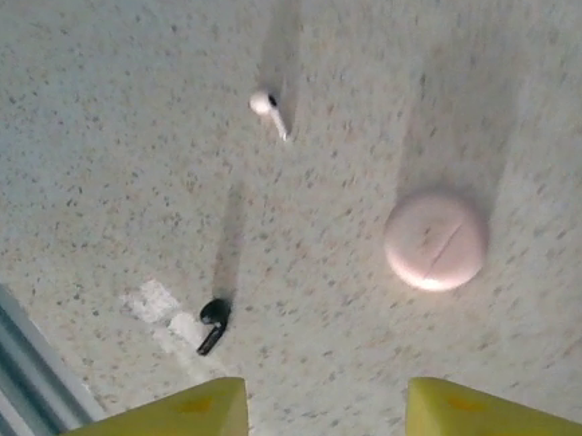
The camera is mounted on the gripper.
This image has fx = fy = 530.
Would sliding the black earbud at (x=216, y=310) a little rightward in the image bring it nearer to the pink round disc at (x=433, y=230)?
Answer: yes
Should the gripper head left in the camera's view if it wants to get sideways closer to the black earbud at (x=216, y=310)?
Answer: yes
